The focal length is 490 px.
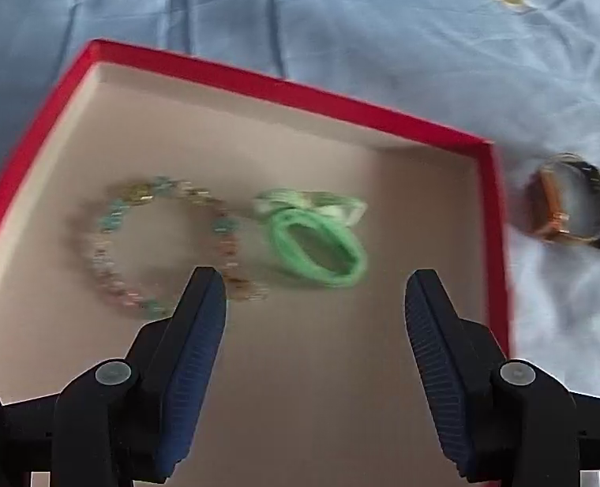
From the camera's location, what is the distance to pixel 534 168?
0.26 meters

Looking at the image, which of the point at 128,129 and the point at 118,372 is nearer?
the point at 118,372

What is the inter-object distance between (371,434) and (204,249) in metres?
0.10

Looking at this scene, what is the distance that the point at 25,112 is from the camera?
0.23 metres

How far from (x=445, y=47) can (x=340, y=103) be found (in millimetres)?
104

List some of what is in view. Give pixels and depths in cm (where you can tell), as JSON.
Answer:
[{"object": "beaded bracelet", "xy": [148, 243]}, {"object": "red box", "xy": [38, 152], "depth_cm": 18.8}, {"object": "gold watch", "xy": [563, 200], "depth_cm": 25.3}, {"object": "green hair tie", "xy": [318, 247]}]

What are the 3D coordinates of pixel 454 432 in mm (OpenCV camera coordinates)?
(26, 34, 78)

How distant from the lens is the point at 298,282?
20.5 cm

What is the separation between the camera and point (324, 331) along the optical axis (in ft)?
0.65

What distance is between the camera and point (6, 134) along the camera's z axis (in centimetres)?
21.8

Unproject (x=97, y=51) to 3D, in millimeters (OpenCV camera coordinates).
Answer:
(-102, -91, 213)

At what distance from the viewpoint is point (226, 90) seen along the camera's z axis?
0.749 feet

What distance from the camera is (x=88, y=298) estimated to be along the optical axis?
183 mm

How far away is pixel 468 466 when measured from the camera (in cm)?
7.2

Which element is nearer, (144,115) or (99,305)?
(99,305)

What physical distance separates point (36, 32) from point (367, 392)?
0.28 m

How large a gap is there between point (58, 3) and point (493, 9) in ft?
1.05

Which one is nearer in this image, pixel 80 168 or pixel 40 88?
pixel 80 168
